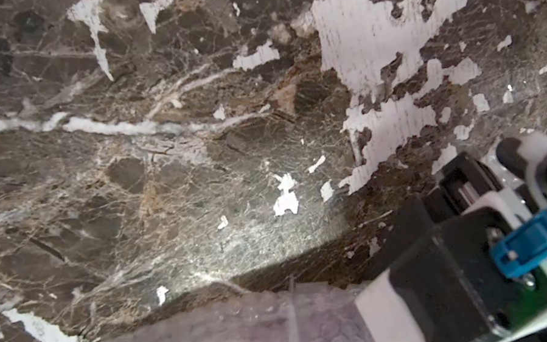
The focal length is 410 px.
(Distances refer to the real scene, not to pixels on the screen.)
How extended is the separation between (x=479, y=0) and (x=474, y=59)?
2.9 cm

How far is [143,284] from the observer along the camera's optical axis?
0.681ft

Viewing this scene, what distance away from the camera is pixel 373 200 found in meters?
0.24

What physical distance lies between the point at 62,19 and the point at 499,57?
232 millimetres

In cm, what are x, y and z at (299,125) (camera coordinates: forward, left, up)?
(21.7, -1.4, 2.1)

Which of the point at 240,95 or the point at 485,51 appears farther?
the point at 485,51

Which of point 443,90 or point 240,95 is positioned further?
point 443,90

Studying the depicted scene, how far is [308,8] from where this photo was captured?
0.683 ft

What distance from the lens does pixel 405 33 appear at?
22.5 centimetres

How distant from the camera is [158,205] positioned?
20.3cm

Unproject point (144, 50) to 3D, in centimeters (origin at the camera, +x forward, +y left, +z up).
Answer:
(19.0, 5.7, 4.9)

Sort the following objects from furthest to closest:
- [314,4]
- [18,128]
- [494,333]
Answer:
[314,4] → [18,128] → [494,333]

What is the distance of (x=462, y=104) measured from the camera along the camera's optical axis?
0.798ft

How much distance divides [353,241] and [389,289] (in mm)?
118

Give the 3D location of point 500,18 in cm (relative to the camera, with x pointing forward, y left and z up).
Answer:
(24.1, -13.3, 8.3)

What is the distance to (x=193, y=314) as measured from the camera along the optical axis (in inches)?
8.44

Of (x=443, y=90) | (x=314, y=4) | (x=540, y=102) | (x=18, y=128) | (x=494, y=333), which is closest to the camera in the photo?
(x=494, y=333)

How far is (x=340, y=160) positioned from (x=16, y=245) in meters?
0.16

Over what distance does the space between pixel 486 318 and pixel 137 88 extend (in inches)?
6.45

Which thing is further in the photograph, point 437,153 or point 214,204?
point 437,153

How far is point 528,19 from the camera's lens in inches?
9.70

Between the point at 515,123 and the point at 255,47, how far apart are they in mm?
175

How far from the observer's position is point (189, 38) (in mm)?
195
